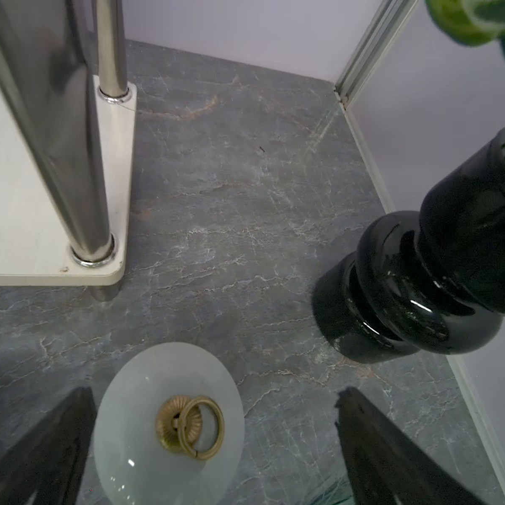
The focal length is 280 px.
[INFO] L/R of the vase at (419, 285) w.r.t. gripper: right
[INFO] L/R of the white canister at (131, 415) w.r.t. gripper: left
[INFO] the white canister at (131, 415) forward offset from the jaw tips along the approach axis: 3 cm
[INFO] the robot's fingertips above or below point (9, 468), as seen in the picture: above
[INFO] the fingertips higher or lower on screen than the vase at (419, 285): lower
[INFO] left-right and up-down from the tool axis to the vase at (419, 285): 14 cm to the right, 2 cm down
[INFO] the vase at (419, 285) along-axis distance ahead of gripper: 10 cm
